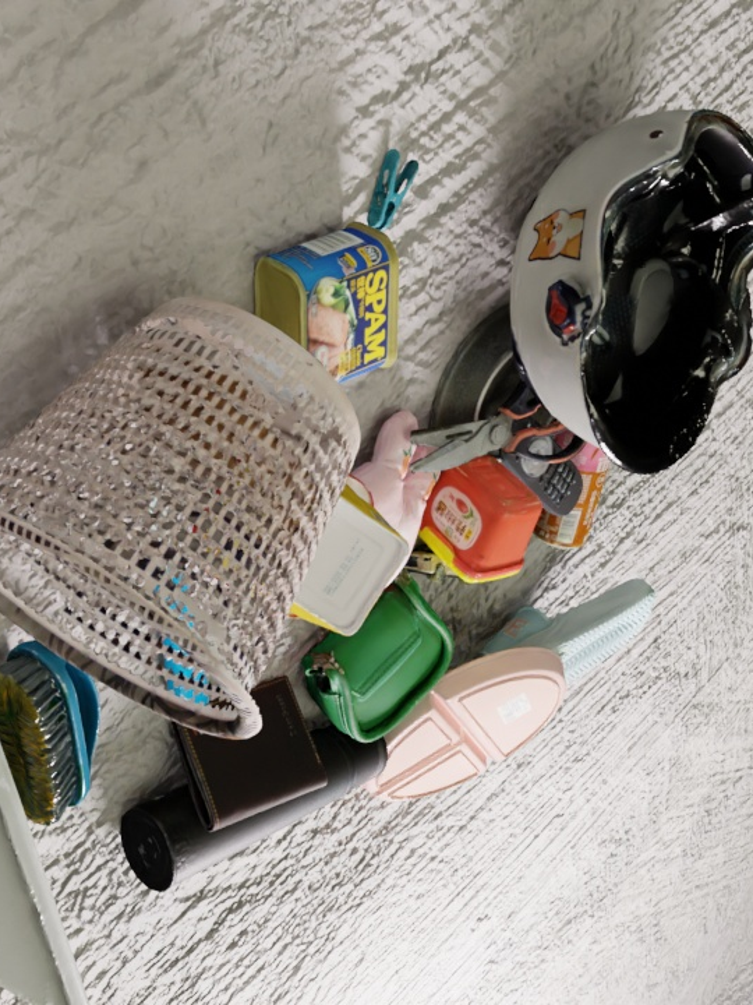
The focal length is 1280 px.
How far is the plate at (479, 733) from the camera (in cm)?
121.6
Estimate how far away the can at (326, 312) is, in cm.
86.4
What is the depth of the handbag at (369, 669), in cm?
108.4
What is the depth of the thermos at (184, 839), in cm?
106.7
